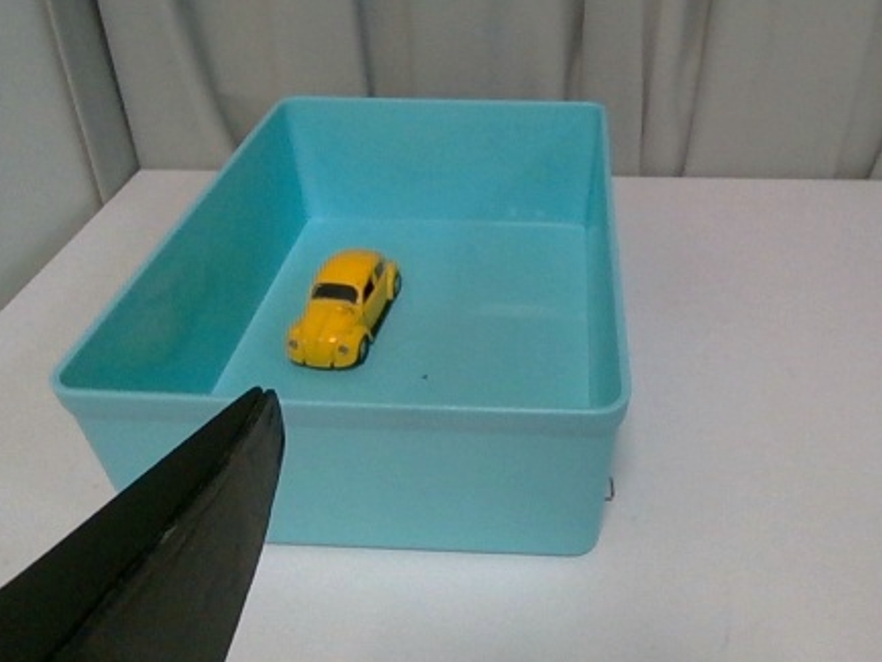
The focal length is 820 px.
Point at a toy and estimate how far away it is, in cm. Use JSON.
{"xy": [357, 282], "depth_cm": 48.1}
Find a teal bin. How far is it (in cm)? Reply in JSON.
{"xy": [485, 247], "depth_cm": 60.1}
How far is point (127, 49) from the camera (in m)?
0.62
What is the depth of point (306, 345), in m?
0.47
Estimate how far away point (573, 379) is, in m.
0.48
